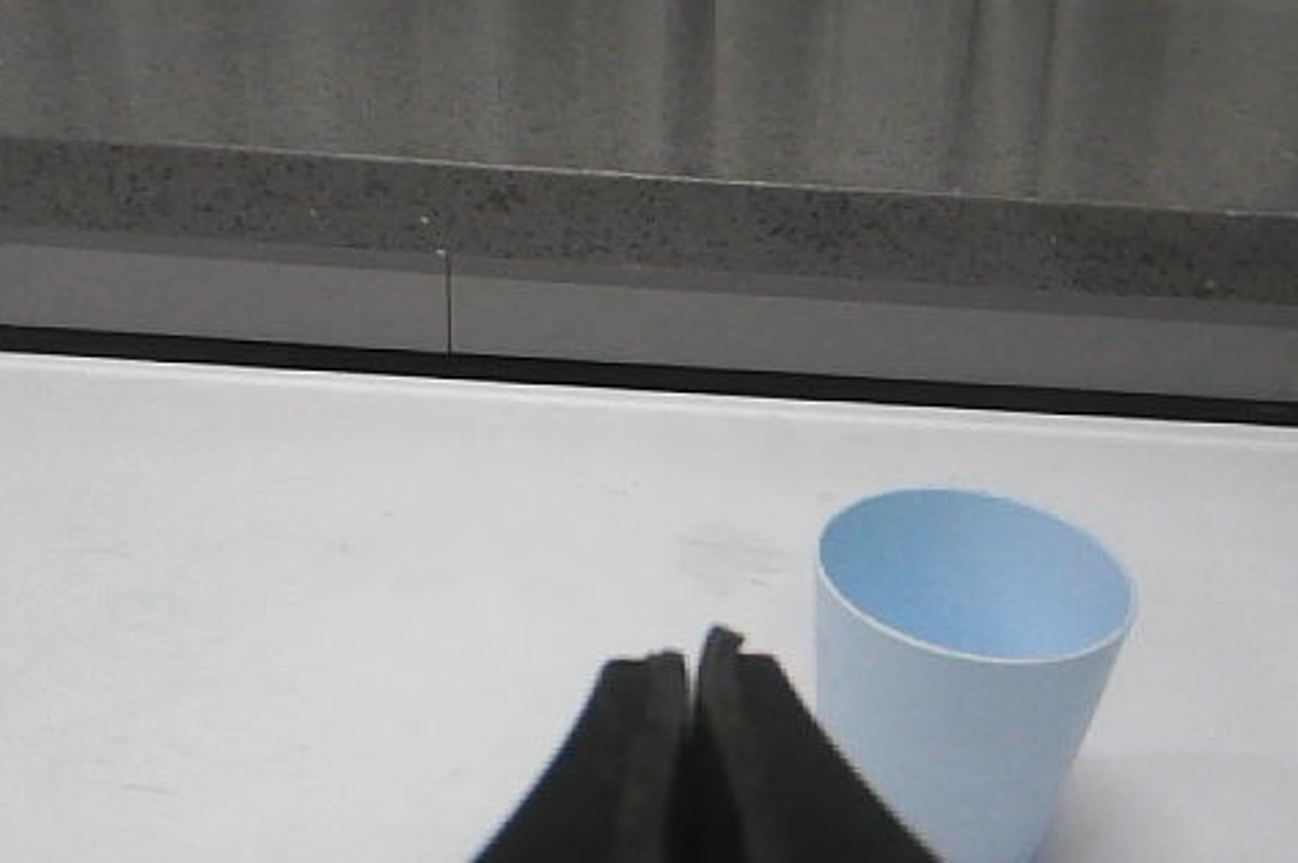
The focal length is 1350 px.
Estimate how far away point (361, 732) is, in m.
0.38
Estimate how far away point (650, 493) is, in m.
0.51
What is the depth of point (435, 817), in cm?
35.1
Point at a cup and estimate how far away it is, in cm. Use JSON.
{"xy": [974, 617], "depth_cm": 36.7}
